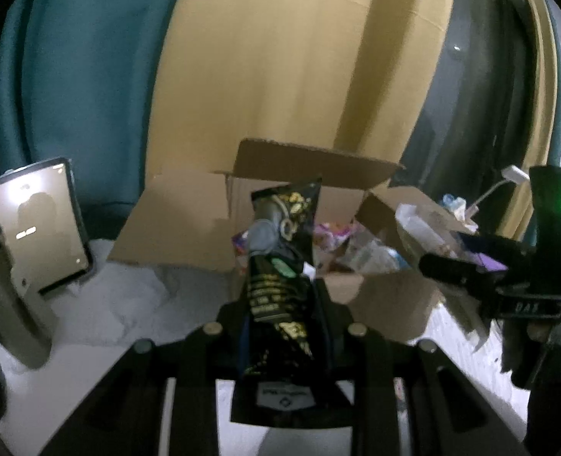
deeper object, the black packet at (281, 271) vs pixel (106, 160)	pixel (106, 160)
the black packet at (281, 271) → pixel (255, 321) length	31 millimetres
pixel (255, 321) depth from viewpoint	98 millimetres
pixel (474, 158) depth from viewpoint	787 millimetres
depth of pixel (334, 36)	290 millimetres
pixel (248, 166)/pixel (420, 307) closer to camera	pixel (420, 307)
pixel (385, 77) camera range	296 millimetres
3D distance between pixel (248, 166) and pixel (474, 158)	1088 millimetres
